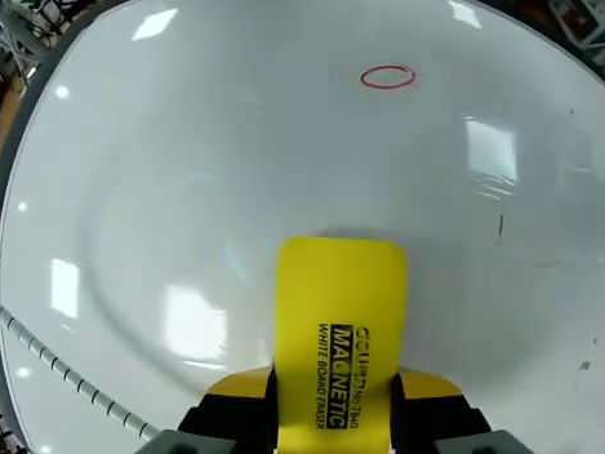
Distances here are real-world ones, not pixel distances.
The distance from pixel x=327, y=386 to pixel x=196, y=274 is 8 cm.
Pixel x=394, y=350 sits 9 cm from the camera.
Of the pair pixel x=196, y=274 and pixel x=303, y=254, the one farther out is pixel x=196, y=274.
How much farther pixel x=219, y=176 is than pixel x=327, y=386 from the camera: 4 cm.
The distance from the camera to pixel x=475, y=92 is 14 cm.
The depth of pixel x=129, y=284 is 13 cm.
